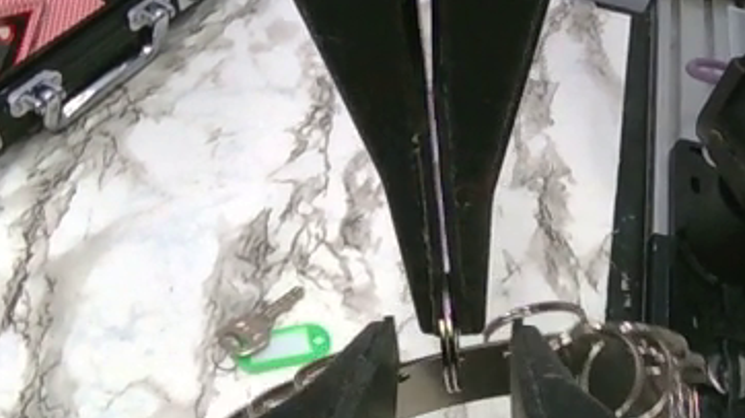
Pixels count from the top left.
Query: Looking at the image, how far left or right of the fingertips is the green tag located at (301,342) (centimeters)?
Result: left by 9.1
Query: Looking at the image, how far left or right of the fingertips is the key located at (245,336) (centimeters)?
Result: left by 11.9
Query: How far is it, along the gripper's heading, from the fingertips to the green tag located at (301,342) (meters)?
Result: 0.151
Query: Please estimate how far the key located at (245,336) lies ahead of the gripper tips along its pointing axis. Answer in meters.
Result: 0.151
